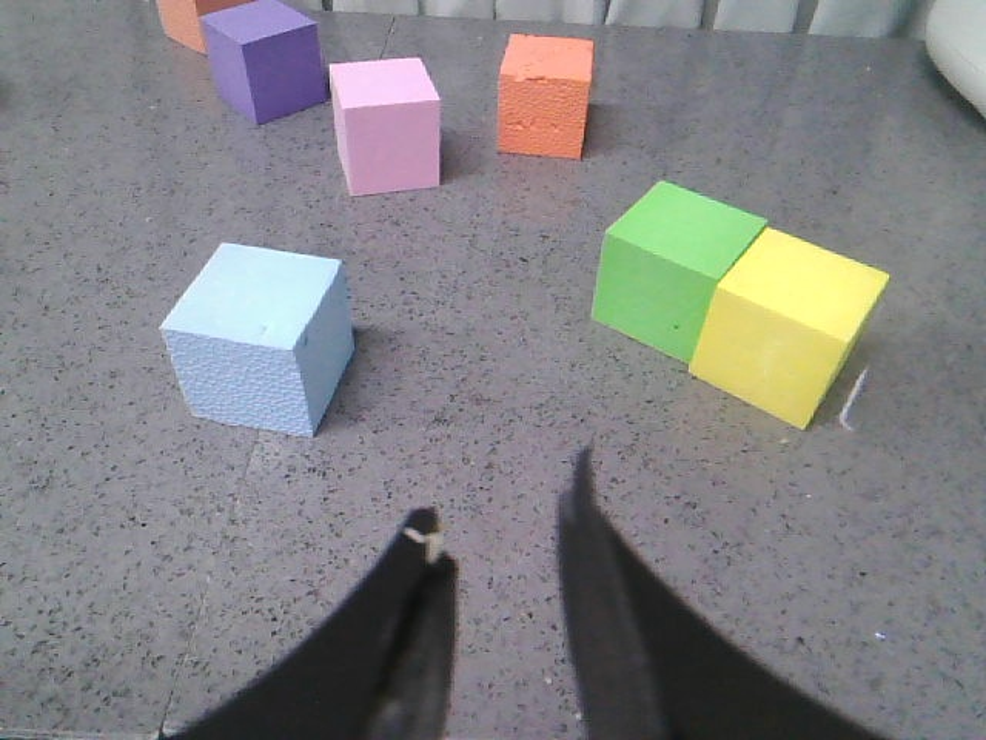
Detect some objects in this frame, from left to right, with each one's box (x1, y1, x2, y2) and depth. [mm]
1. light blue cube: [160, 244, 354, 436]; 318 mm
2. purple cube: [202, 0, 328, 123]; 530 mm
3. pink cube: [330, 57, 441, 196]; 462 mm
4. orange cube: [498, 34, 595, 159]; 500 mm
5. green cube: [592, 182, 767, 362]; 368 mm
6. yellow cube: [689, 228, 889, 429]; 338 mm
7. white rounded object: [926, 0, 986, 116]; 582 mm

